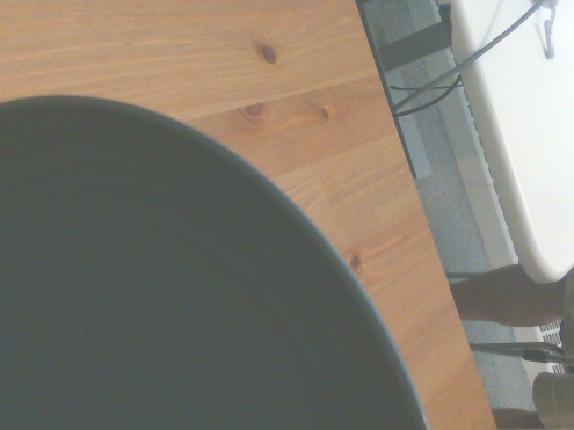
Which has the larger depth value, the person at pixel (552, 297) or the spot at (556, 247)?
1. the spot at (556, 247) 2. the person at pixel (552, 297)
2. the person at pixel (552, 297)
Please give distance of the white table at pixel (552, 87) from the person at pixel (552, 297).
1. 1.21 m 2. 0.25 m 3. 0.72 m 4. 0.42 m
3. 0.72 m
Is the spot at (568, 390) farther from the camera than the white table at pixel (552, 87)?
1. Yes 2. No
1. Yes
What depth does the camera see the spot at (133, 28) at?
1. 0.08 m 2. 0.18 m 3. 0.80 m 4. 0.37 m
4. 0.37 m
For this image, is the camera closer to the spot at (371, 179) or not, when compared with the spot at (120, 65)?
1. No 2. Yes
1. No
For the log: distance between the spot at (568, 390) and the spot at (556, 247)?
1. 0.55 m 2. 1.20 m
1. 0.55 m
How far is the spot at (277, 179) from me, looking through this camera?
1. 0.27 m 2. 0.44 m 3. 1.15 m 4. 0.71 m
2. 0.44 m
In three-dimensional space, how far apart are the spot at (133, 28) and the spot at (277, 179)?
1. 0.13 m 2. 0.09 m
1. 0.13 m
